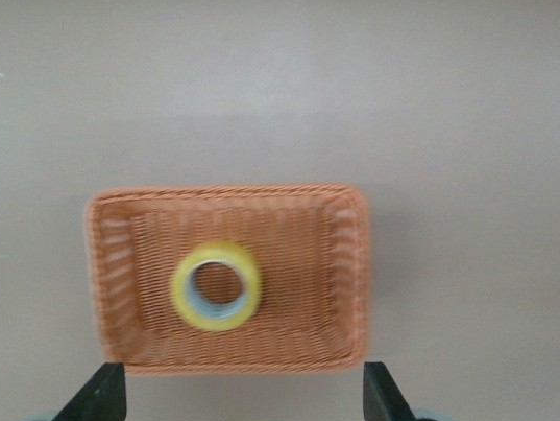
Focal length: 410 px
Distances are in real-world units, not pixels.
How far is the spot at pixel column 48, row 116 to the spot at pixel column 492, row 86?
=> Around 58.3 cm.
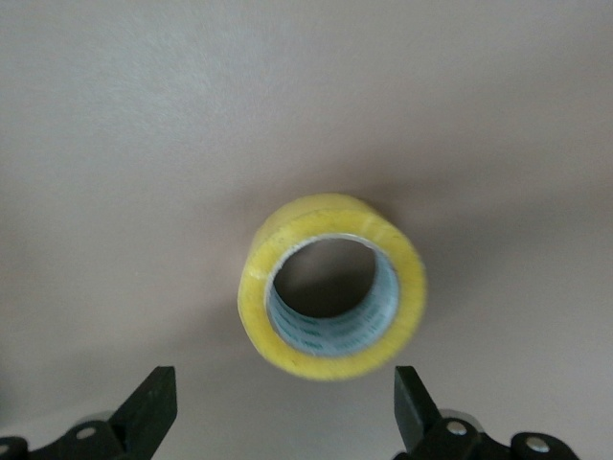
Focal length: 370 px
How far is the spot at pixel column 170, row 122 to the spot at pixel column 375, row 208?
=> Around 13.9 cm.
